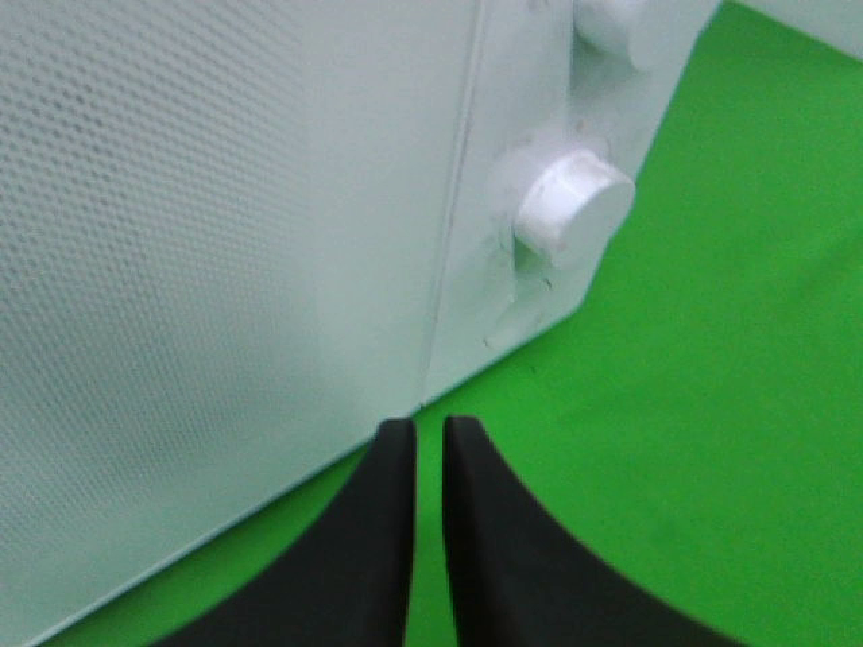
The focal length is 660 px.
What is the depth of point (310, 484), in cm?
27.6
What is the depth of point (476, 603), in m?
0.091
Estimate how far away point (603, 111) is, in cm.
21.4
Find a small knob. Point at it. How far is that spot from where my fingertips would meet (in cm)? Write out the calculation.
Where the fingertips would meet: pixel (428, 469), depth ≈ 12.1 cm
Small knob: pixel (576, 205), depth ≈ 20.7 cm
Forward = object depth - fingertip depth = 20.7 - 12.1 = 8.6 cm
Right of the fingertips ≈ 4.6 cm
Down from the fingertips ≈ -5.9 cm
Straight-line distance = √(forward² + right² + down²) = √(8.6² + 4.6² + (-5.9)²) = 11.4 cm
